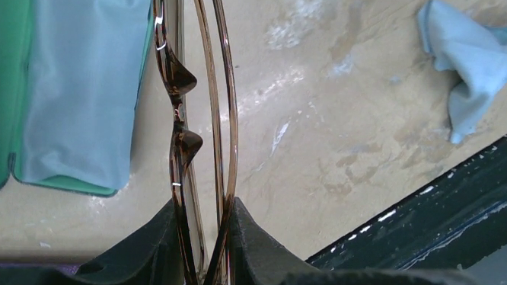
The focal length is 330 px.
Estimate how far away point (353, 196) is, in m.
0.284
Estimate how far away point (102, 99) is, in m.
0.204
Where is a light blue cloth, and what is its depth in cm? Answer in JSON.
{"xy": [474, 49], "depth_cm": 22.0}
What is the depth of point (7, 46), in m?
0.166
